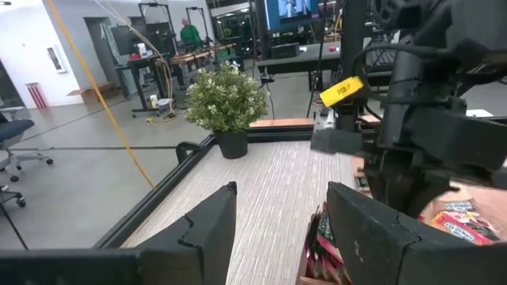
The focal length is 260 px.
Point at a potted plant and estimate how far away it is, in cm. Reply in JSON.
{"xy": [226, 100], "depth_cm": 53.0}
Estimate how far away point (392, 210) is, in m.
0.077
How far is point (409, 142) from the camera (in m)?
0.229
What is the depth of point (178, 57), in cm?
454.4
